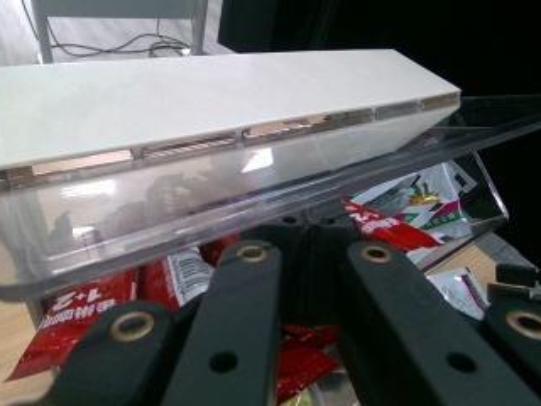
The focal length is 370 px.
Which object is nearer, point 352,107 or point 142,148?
point 142,148

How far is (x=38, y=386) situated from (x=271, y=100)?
287 millimetres

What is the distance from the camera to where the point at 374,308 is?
6.4 centimetres

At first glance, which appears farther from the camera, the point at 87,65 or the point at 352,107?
the point at 352,107

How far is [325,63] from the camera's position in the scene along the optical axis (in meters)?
0.230

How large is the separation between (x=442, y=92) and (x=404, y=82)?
0.026 meters

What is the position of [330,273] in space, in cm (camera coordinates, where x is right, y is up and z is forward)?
(1.5, -1.7, 9.0)

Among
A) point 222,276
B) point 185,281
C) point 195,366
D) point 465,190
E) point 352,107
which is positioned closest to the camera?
point 195,366

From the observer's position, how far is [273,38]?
5.966 feet

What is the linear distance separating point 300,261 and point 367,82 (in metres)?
0.170

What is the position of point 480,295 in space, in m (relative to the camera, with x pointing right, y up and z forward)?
(0.270, -0.118, 0.470)

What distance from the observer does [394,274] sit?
7.2cm

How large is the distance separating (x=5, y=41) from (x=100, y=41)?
0.448 metres

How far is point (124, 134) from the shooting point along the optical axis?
0.444 feet

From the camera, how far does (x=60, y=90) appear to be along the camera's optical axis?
14.5 cm

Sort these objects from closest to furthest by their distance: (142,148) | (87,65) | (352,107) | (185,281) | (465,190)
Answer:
1. (185,281)
2. (142,148)
3. (87,65)
4. (352,107)
5. (465,190)

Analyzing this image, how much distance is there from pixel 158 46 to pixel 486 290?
7.225 ft

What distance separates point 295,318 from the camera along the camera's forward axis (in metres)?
0.092

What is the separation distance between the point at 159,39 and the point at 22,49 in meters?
0.745

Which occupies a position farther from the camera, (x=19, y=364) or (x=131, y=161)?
(x=131, y=161)

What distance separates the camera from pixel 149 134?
0.139 m

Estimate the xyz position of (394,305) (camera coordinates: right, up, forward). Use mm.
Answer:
(21, -18, 63)

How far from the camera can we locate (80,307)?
0.332 ft

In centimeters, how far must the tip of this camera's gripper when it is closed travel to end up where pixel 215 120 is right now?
6.6

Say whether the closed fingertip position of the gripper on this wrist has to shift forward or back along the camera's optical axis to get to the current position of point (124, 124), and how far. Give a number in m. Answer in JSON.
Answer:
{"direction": "forward", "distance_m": 0.028}

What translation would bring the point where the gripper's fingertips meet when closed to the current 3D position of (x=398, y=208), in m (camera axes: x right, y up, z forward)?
(0.067, -0.001, 0.107)

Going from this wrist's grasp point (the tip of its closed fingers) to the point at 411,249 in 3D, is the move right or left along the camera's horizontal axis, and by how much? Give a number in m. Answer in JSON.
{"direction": "right", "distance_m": 0.043}
